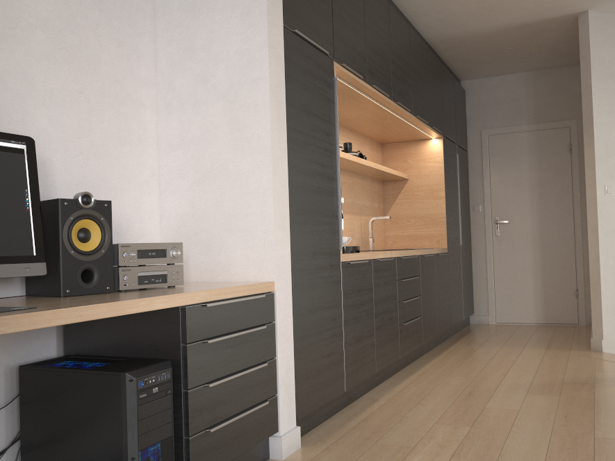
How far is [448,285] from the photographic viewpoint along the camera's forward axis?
5.64m

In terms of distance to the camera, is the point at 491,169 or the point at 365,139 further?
the point at 491,169

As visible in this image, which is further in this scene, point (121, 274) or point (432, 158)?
point (432, 158)

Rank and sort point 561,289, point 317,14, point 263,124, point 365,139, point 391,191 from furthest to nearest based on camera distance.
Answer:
point 561,289 > point 391,191 > point 365,139 > point 317,14 > point 263,124

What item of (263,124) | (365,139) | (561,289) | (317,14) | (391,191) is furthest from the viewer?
(561,289)

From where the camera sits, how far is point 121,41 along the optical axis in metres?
2.71

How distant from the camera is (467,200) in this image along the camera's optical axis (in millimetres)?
6649

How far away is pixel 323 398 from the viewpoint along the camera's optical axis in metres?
3.02

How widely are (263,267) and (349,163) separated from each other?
2.13 m

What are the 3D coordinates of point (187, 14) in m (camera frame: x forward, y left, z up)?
(2.83, 0.55, 0.99)

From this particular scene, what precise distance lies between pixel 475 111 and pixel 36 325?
603 cm

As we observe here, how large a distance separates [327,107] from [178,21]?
853 mm

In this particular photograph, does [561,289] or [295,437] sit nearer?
[295,437]

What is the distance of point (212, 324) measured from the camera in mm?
2195

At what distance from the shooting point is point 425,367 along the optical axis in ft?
14.5

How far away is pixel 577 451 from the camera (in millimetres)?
2538

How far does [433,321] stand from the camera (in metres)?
5.07

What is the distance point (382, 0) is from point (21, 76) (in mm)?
2678

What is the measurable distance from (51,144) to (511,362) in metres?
3.50

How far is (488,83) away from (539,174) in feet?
3.77

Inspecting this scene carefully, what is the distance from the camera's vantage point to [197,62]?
281 cm

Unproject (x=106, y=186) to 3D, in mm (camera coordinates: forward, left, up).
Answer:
(2585, 835, 184)

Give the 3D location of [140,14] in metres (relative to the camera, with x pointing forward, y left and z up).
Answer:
(2.82, 0.76, 0.98)
